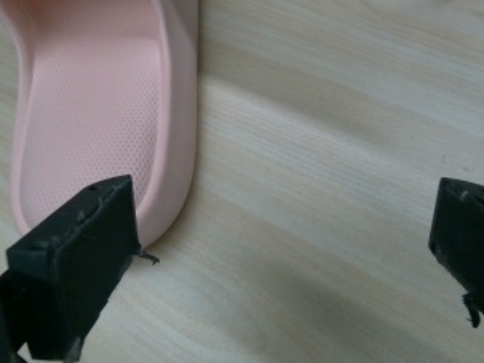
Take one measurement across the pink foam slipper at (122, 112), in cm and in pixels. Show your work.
Real size ~ 9.0 cm
Opposite edges: (16, 112), (195, 112)
Apparent size = 195 - 16 = 179 px
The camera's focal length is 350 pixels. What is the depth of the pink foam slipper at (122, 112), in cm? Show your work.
Depth = focal length * real size / apparent size = 350 * 9.0 / 179 = 17.6 cm
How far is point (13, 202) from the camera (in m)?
0.159
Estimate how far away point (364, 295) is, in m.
0.147
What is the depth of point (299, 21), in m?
0.200
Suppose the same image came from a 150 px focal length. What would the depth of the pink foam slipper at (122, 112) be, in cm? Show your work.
Depth = focal length * real size / apparent size = 150 * 9.0 / 179 = 7.5 cm
